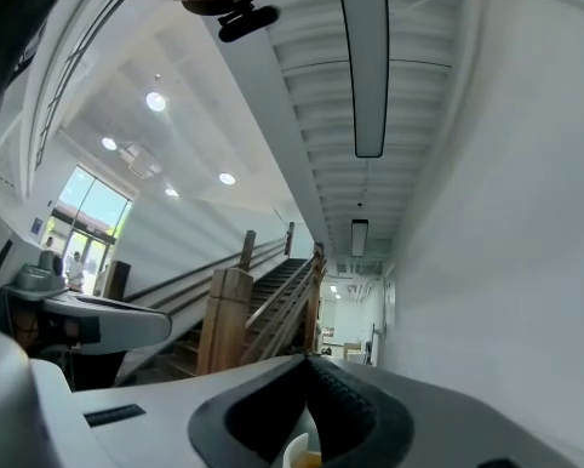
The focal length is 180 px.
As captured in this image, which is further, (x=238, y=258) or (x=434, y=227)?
(x=238, y=258)

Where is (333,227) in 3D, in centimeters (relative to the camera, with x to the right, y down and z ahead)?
(71.9, -12.4, 309.7)

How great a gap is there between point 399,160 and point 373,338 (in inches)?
140.04

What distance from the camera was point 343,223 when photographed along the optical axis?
2.939 m

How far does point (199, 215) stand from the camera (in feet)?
8.233

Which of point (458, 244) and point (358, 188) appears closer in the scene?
point (458, 244)

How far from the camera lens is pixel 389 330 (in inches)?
98.38

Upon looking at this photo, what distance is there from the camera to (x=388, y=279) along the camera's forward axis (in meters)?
3.177

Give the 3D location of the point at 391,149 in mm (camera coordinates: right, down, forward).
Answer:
(931, -834, 1545)

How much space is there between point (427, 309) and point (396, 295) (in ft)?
4.109

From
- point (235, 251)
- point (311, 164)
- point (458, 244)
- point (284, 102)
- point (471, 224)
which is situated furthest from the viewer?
point (235, 251)

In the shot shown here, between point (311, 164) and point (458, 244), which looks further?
point (311, 164)

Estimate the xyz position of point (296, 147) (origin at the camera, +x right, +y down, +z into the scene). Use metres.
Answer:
(0.029, -0.778, 1.584)

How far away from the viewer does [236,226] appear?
3.330 metres

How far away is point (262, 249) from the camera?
415.8 centimetres

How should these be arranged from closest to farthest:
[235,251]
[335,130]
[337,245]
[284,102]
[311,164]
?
[284,102], [335,130], [311,164], [235,251], [337,245]

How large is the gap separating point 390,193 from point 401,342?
74.69 inches

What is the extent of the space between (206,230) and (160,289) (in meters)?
1.073

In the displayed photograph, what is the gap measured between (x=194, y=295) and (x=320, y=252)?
6.671 feet

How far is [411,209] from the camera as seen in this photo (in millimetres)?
1990

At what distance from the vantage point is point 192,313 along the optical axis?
6.953 feet

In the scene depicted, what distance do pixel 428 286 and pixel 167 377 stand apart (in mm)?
2753

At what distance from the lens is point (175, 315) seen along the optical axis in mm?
1885
